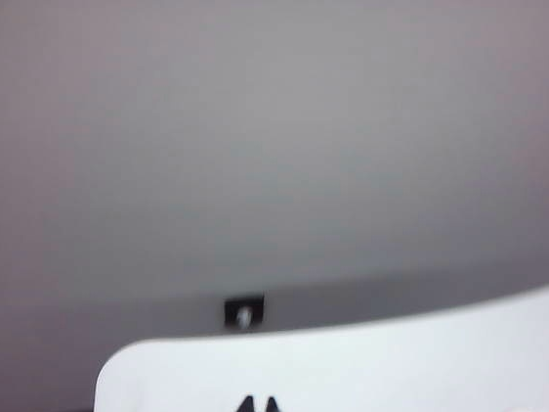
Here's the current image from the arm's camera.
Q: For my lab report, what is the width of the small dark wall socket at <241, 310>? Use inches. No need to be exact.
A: 3 inches or so.
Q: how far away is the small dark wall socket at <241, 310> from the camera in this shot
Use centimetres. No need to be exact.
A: Maybe 96 centimetres.
